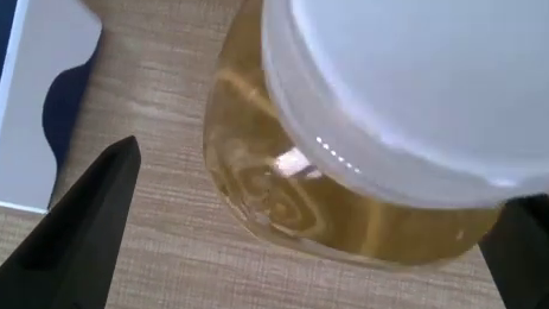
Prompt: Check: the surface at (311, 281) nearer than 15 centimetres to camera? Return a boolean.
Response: false

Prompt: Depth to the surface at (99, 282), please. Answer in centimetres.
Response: That's 8.8 centimetres.

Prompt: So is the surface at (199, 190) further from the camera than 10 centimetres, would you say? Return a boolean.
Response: true

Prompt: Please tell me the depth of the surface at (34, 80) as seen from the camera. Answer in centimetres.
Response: Estimated at 16.9 centimetres.

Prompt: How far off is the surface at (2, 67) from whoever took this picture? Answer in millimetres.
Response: Roughly 153 millimetres.

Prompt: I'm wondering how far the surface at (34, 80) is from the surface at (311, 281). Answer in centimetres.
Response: 16.3 centimetres

